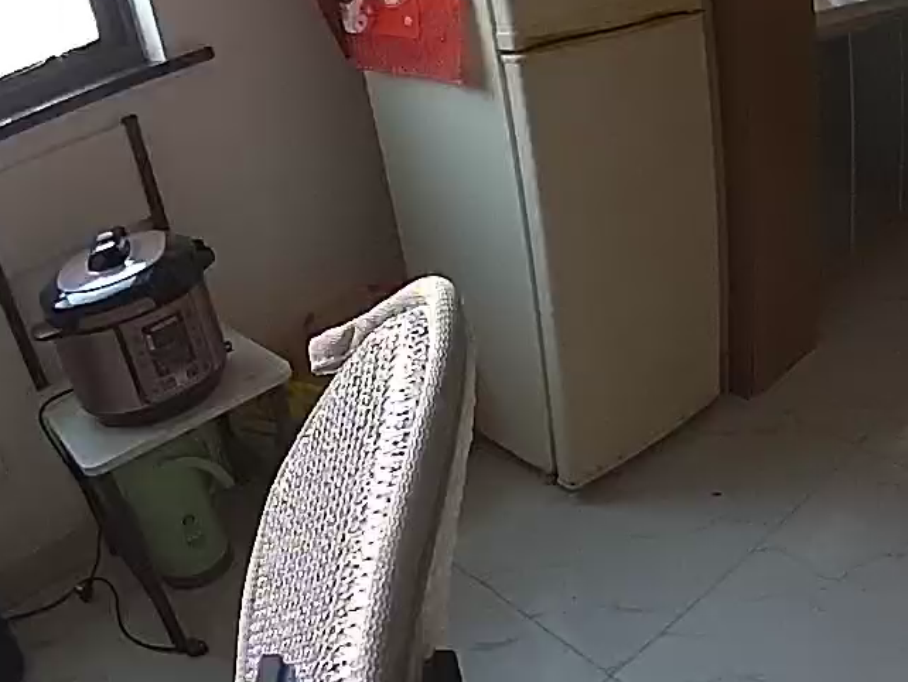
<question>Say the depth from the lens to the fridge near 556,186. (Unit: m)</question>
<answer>1.330</answer>
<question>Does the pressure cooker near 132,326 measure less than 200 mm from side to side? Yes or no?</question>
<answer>no</answer>
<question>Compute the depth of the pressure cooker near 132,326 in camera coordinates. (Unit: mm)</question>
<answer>1272</answer>
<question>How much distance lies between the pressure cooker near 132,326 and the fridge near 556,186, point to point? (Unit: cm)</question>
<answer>70.3</answer>
